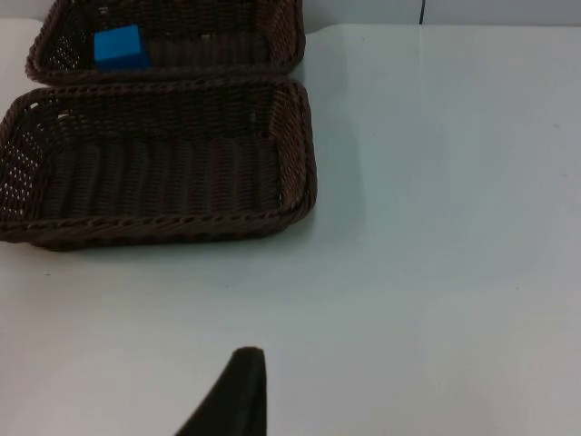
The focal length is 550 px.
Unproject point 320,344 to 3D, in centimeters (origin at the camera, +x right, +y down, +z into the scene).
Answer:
(2.4, 8.7, 43.5)

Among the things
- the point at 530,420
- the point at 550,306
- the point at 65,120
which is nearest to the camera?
the point at 530,420

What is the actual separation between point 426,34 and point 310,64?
0.159 m

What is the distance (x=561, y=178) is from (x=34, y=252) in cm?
50.0

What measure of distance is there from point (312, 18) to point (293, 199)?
0.384 m

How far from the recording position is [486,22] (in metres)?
0.721

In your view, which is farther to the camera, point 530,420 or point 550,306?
point 550,306

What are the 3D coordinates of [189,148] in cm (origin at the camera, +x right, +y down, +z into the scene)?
(-10.3, -8.8, 57.1)

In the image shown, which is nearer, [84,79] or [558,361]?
[558,361]

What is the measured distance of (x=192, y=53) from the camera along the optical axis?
681mm

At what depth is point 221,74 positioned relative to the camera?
56.1 cm

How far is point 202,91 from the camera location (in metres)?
0.555

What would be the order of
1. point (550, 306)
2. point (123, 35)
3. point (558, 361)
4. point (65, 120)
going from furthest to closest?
point (123, 35) → point (65, 120) → point (550, 306) → point (558, 361)

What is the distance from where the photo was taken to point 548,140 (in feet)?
1.885

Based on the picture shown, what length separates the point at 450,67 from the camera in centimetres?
66.5

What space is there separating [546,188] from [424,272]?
15.9cm

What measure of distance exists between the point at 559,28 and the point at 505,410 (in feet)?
1.748

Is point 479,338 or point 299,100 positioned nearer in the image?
point 479,338

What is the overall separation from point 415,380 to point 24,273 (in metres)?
0.345

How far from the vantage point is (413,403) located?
40.1cm

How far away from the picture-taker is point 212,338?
443mm

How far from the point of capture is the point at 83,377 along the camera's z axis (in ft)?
1.401

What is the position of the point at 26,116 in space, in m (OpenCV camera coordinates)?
(-0.259, -0.115, 0.550)
